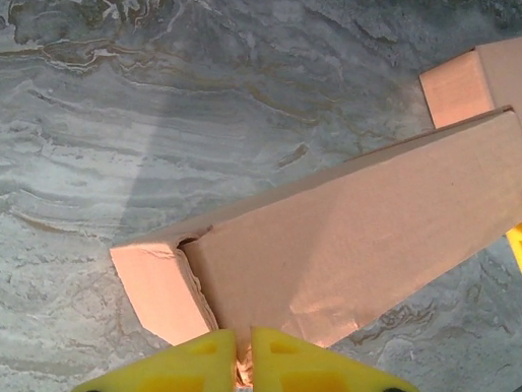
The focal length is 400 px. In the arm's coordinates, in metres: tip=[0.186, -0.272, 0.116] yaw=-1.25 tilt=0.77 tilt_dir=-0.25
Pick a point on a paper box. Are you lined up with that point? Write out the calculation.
Paper box: pixel (309, 258)
Spot straight below the gripper: (159, 320)
Offset right in the picture ≈ 0.021 m
Offset up in the picture ≈ 0.022 m
Picture right, in the arm's axes = (cos(yaw), sin(yaw)) = (cos(-1.25), sin(-1.25)) = (0.315, -0.949)
Picture up, in the arm's axes = (-sin(yaw), cos(yaw)) = (0.949, 0.315)
Move = offset right × picture right + offset up × picture up = 0.021 × (0.315, -0.949) + 0.022 × (0.949, 0.315) = (0.027, -0.013) m
Goal = tip + move = (0.186, -0.272) + (0.027, -0.013) = (0.213, -0.285) m
Length of the move = √(0.027² + (-0.013)²) = 0.030 m
Lined up (within 0.02 m)? 0.030 ≥ 0.02, so no
